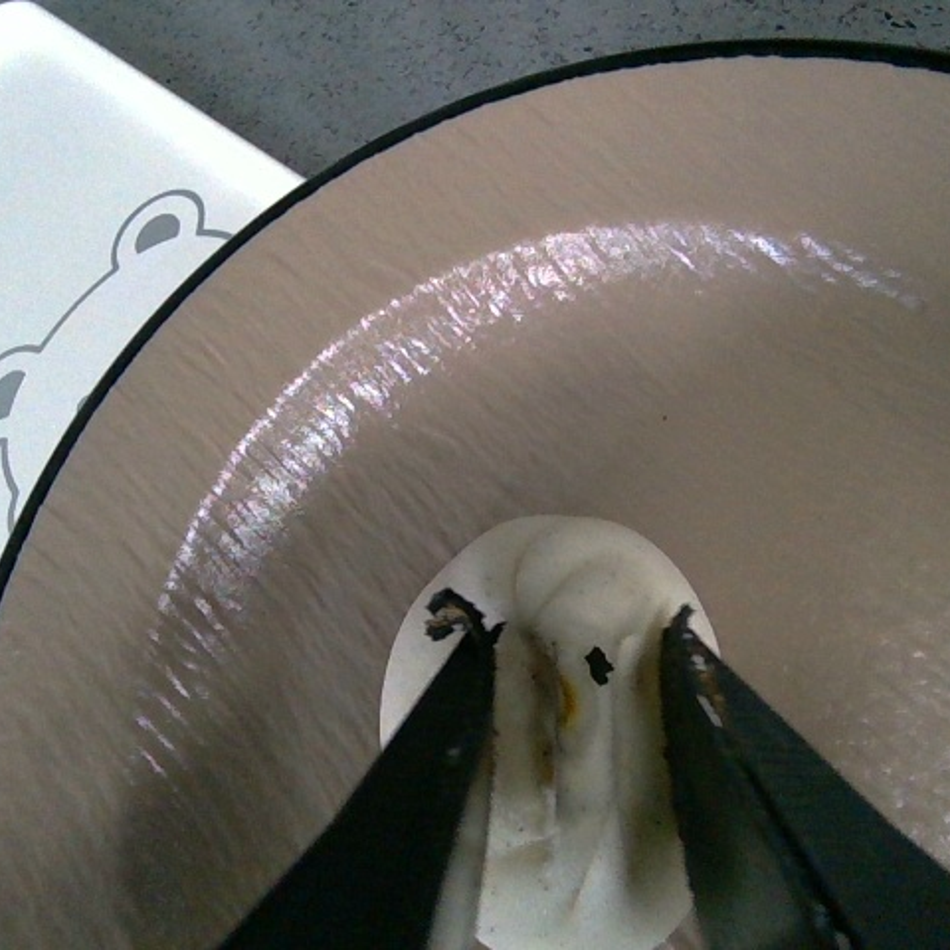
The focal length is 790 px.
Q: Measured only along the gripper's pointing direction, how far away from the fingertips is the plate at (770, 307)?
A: 5.7 cm
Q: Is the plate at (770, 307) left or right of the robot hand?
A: right
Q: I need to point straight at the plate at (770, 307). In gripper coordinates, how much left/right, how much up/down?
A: 3.9 cm right, then 2.8 cm up
